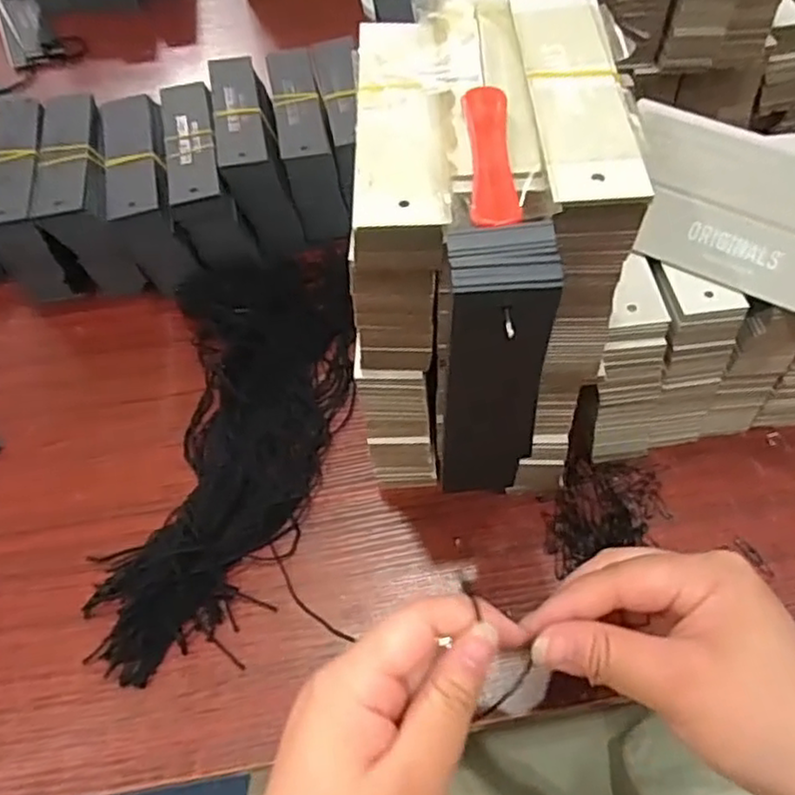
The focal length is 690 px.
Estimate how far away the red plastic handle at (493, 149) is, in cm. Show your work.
Edges: (485, 86), (497, 226)
Actual size ~ 4.7 cm
Size in pixels = sqrt((497 - 485)**2 + (226 - 86)**2) = 141 px
Depth = focal length * actual size / size in pixels = 690 * 4.7 / 141 = 23.0 cm
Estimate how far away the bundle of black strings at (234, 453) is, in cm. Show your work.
Edges: (283, 258), (146, 685)
Actual size ~ 26.1 cm
Size in pixels = sqrt((283 - 146)**2 + (685 - 258)**2) = 448 px
Depth = focal length * actual size / size in pixels = 690 * 26.1 / 448 = 40.2 cm
